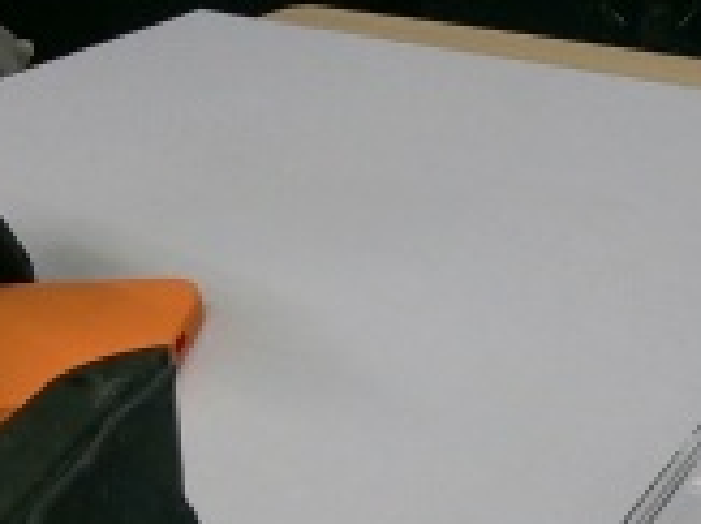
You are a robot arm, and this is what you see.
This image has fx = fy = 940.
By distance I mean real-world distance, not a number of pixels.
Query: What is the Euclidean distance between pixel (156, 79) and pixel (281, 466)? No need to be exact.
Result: approximately 39 centimetres
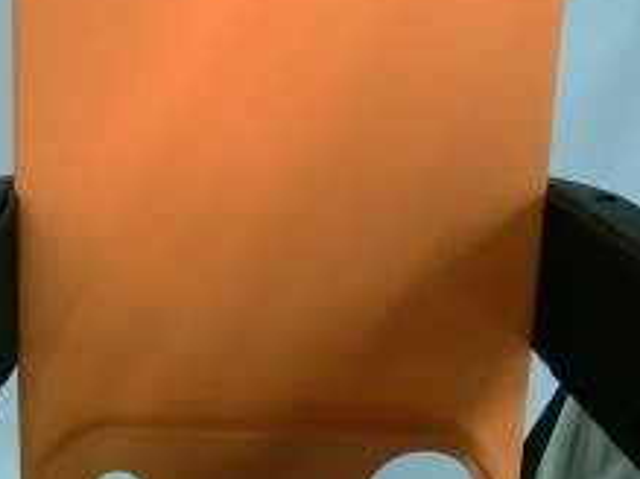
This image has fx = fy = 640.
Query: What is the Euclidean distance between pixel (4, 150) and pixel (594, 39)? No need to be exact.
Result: approximately 21 centimetres
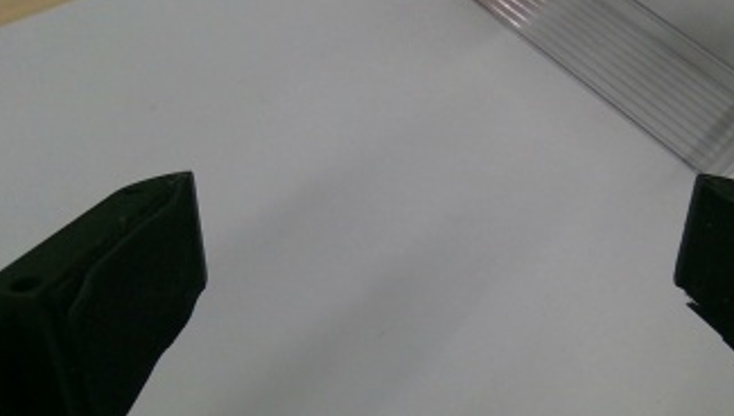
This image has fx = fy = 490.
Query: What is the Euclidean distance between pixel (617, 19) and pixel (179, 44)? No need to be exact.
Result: approximately 33 centimetres
